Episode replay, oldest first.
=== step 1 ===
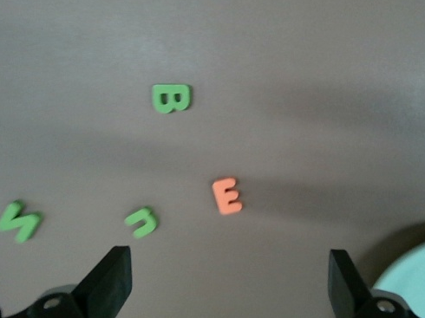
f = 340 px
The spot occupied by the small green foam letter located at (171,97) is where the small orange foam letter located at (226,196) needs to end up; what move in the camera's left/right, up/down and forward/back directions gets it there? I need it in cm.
left by 4.7, up by 8.8 and back by 1.1
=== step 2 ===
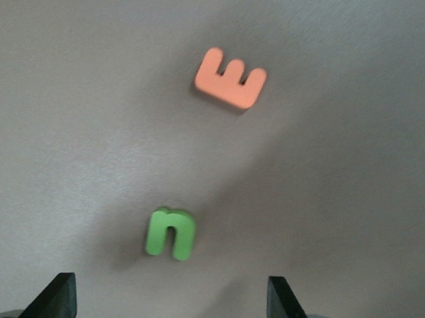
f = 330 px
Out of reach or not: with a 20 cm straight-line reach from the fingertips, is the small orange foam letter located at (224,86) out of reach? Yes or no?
No
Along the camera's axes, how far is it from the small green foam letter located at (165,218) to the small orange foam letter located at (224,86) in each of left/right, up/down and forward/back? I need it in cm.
right by 3.0, up by 6.6 and back by 0.8
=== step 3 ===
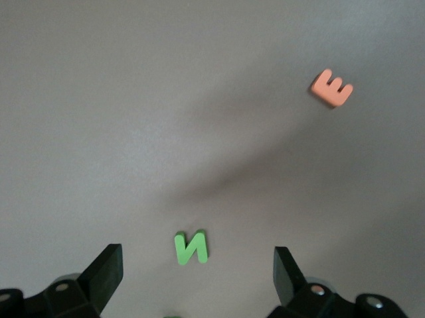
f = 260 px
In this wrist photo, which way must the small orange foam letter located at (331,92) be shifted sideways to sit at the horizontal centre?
left
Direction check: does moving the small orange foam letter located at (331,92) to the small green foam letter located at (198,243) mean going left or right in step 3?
left
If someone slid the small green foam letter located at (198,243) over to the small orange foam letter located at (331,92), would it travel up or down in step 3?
up
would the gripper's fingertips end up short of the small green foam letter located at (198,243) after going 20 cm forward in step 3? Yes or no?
No
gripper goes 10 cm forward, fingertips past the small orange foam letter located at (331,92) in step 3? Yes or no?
Yes
